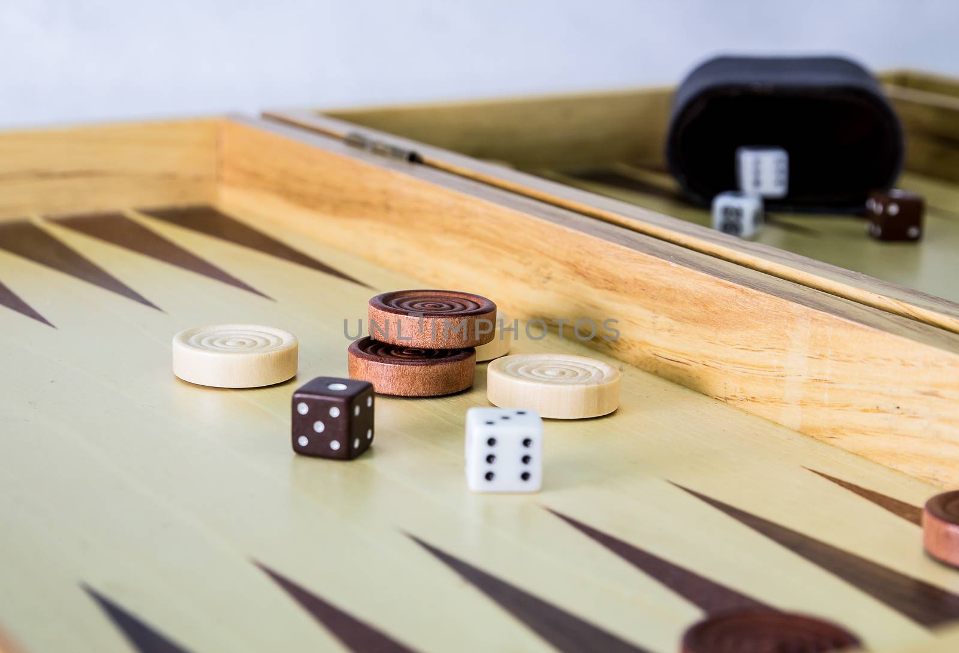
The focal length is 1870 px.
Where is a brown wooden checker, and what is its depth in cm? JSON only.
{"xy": [412, 368], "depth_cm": 44.3}
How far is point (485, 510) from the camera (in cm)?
38.8
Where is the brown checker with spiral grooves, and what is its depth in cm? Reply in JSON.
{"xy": [431, 319], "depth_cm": 44.4}
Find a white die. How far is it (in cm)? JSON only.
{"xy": [503, 450], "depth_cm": 39.0}
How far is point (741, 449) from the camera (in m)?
0.421
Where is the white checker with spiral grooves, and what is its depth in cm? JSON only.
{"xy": [554, 384], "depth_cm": 43.2}
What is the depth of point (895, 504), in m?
0.396
